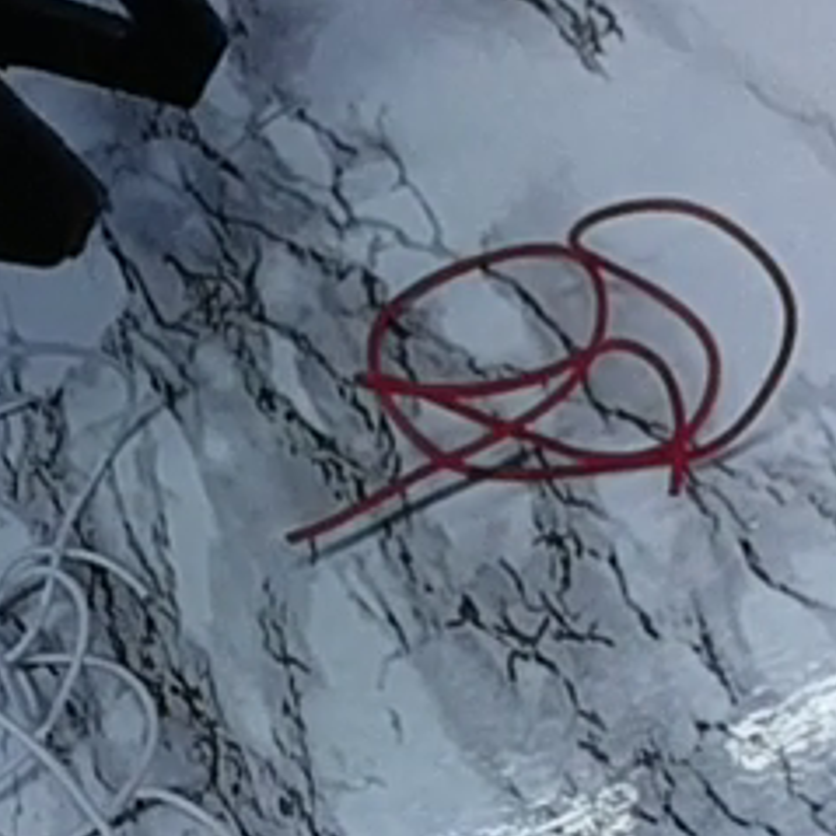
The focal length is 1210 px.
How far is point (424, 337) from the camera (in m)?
0.215
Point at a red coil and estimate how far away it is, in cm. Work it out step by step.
Position in the image: (540, 456)
Endpoints: (362, 387), (795, 326)
Span in the image = √((795 − 362)² + (387 − 326)²) = 437 px
Actual span ≈ 7.7 cm
Depth = focal length × actual span / span in the image = 1210 × 7.7 / 437 = 21.3 cm
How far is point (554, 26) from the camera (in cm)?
22.9
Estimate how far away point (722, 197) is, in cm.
20.8
